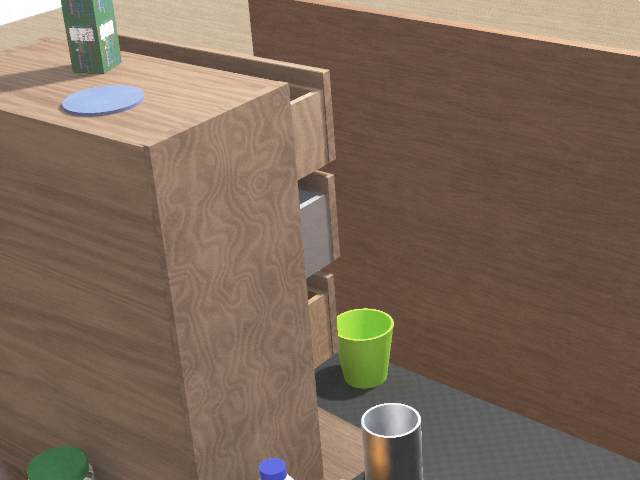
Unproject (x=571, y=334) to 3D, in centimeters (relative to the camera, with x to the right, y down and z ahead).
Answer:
(37.4, 14.1, 173.9)

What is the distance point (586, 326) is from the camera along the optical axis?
171.4 centimetres

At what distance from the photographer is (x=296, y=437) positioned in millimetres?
1419

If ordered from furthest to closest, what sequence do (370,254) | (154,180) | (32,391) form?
1. (370,254)
2. (32,391)
3. (154,180)

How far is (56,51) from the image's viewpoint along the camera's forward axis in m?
1.43

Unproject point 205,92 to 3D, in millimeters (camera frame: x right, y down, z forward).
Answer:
(-122, -157, 1249)

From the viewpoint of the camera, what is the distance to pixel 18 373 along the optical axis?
4.756 ft

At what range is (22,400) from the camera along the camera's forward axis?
1471mm

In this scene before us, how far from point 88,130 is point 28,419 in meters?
0.48

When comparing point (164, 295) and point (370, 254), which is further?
point (370, 254)

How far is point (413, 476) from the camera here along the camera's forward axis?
1409 mm

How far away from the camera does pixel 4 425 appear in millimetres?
1529

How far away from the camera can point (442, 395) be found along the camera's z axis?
5.354ft

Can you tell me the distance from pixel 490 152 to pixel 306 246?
1.457ft

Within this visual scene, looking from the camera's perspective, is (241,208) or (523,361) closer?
(241,208)

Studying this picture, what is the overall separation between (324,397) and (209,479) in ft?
1.22

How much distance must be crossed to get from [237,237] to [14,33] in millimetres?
5270

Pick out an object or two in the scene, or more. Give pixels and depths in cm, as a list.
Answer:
- mug (392, 450): 138.2 cm
